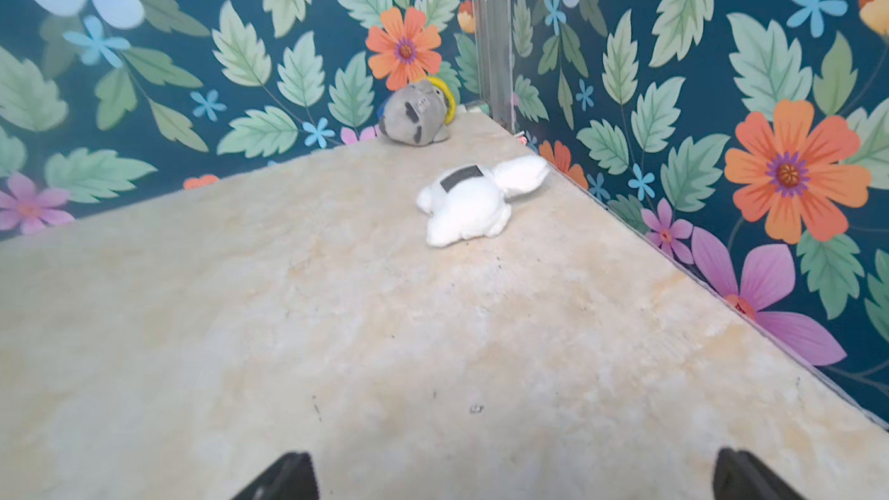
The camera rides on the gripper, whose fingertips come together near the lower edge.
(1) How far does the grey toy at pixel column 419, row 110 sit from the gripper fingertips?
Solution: 15.7 in
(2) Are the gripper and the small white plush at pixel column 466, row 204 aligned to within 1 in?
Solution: no
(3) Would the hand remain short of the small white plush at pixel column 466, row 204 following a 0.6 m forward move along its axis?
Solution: no
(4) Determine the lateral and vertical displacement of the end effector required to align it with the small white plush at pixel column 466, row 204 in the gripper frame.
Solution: left 1.2 in and down 1.5 in
